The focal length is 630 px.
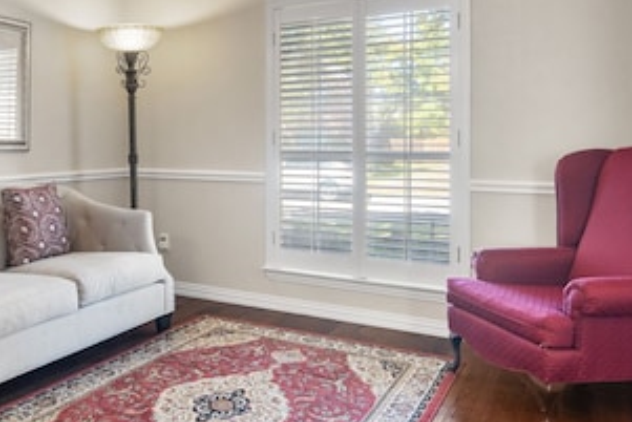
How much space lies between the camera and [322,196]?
408 centimetres

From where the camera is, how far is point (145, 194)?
15.0ft

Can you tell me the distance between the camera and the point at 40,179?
378 cm

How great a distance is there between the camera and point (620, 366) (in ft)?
9.17

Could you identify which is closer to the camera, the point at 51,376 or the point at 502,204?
the point at 51,376

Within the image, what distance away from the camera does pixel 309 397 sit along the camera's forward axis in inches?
113

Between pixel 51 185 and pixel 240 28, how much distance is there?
164 cm

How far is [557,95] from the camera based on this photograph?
139 inches

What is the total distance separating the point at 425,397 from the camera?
2978 millimetres

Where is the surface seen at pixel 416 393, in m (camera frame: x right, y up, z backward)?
(0.41, -0.78, -3.02)

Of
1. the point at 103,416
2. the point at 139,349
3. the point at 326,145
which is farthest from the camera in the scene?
the point at 326,145

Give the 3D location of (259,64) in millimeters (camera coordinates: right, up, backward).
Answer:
(-384, 983, -4120)

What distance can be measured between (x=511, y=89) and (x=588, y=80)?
35cm

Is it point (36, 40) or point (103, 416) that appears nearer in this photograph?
point (103, 416)

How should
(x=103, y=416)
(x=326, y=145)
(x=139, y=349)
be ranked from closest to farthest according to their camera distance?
(x=103, y=416), (x=139, y=349), (x=326, y=145)

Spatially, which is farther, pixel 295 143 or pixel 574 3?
pixel 295 143

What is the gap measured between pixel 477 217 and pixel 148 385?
2.00m

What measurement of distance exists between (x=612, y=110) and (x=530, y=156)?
1.41 ft

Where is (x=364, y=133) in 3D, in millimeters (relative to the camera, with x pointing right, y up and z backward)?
(269, 482, -3915)

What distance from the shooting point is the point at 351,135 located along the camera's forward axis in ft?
13.0

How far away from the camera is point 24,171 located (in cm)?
365

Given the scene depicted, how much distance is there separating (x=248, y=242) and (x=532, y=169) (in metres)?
1.77

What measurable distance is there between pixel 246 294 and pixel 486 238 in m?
1.56
